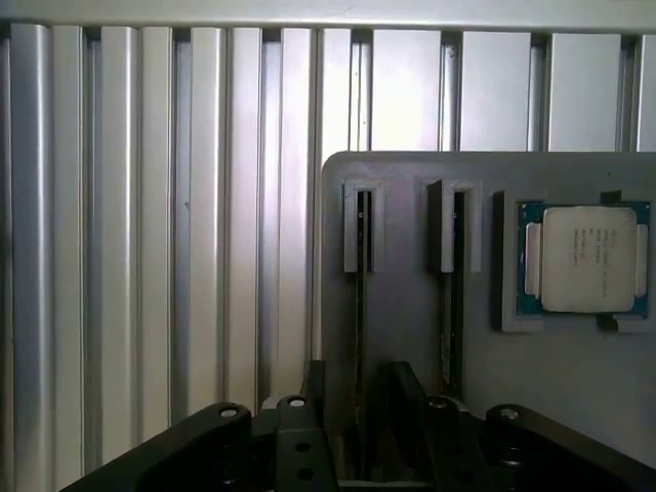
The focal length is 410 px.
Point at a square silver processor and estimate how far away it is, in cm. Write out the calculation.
Pixel: (588, 241)
Edge pixels: (589, 206), (589, 312)
Apparent span = 312 − 206 = 106 px
Physical span ≈ 4.2 cm
Distance = focal length × physical span ÷ apparent span = 410 × 4.2 ÷ 106 = 16.2 cm
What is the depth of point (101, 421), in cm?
18.3
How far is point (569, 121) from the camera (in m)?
0.177
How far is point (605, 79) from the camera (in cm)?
17.7
